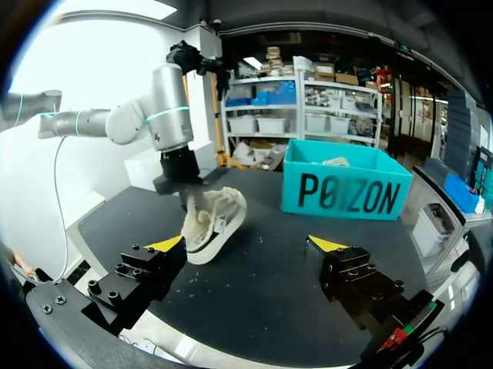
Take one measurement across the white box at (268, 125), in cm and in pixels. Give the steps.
True size ~ 36.9 cm
Edge pixels: (258, 125), (284, 126)
Size in pixels = sqrt((284 - 258)**2 + (126 - 125)**2) = 26 px
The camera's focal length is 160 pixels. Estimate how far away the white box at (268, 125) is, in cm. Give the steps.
Distance from the camera = focal length * true size / size in pixels = 160 * 36.9 / 26 = 227.1 cm
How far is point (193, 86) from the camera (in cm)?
195.1
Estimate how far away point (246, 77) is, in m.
2.122
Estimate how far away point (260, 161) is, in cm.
257.2
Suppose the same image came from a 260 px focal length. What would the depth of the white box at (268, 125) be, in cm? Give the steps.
Distance from the camera = focal length * true size / size in pixels = 260 * 36.9 / 26 = 369.0 cm
